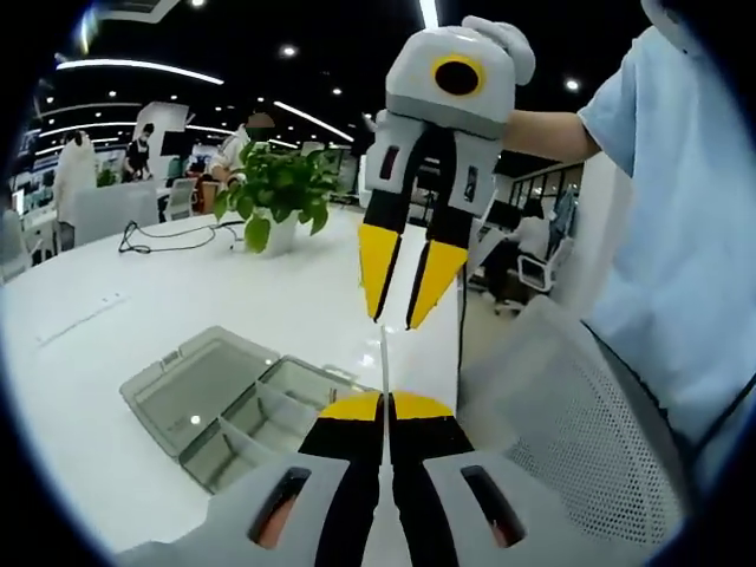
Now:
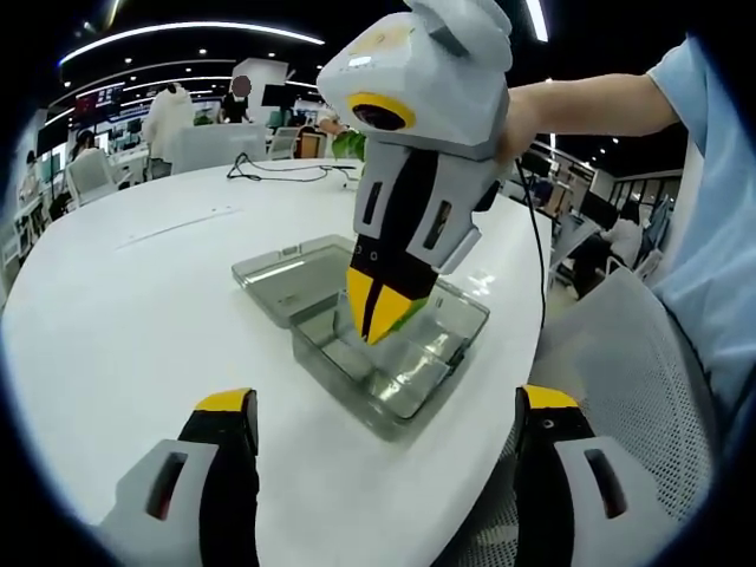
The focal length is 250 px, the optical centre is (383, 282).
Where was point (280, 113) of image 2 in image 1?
[179, 163]
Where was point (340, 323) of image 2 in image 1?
[234, 440]
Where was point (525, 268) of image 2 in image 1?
hidden
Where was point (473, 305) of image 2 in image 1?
[368, 391]
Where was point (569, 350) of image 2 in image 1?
[495, 396]
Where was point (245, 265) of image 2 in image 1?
[130, 384]
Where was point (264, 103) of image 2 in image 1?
[163, 152]
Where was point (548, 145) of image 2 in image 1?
hidden
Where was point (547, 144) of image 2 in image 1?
hidden
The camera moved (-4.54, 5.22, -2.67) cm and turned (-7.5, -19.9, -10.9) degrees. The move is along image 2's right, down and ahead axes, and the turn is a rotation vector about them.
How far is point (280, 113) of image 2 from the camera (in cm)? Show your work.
In image 1: (179, 163)
Lens distortion: too large to triangulate
Estimated depth ≈ 279.5 cm
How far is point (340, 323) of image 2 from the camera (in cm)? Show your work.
In image 1: (234, 440)
Lens distortion: too large to triangulate
Estimated depth ≈ 22.8 cm
